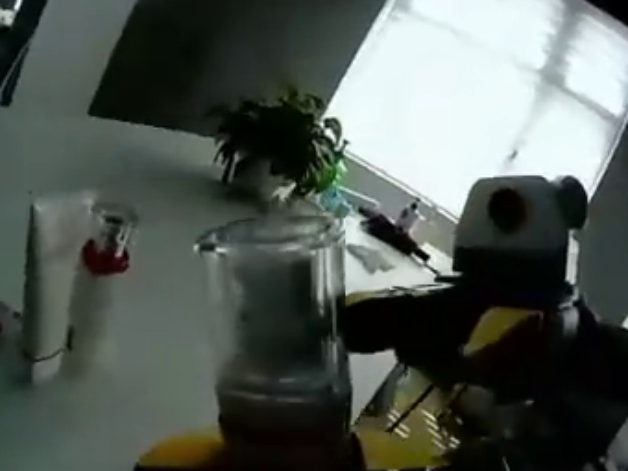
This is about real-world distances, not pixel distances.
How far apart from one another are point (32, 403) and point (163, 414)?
0.424ft

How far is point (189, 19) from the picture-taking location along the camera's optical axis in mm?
2867

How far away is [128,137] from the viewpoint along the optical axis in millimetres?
1079

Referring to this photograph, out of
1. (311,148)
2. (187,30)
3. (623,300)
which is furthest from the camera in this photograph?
(187,30)

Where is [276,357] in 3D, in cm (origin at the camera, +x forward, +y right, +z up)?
(8.6, -0.9, -2.8)

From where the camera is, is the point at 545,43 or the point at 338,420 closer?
the point at 338,420

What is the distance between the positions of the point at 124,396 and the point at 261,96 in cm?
267.7

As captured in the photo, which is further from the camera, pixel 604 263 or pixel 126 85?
pixel 126 85

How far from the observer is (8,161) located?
57.3 cm

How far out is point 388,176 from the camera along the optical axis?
242.1 centimetres

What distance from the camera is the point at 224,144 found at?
40.14 inches

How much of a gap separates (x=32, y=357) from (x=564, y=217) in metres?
0.409

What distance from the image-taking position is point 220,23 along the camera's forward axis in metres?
2.777

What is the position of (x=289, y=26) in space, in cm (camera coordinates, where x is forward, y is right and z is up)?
(258.1, -16.6, 154.2)

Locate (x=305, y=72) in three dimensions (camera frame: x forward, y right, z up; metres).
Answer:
(2.574, -0.048, 1.143)

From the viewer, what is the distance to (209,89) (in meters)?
2.863

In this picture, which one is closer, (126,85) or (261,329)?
(261,329)

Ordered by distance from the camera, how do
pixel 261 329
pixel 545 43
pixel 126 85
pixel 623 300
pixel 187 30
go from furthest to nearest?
pixel 126 85
pixel 187 30
pixel 545 43
pixel 623 300
pixel 261 329

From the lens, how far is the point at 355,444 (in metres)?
0.096

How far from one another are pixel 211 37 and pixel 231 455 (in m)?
3.302

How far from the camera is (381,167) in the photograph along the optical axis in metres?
2.474

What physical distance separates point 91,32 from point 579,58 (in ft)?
11.167

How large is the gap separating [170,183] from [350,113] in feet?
6.155
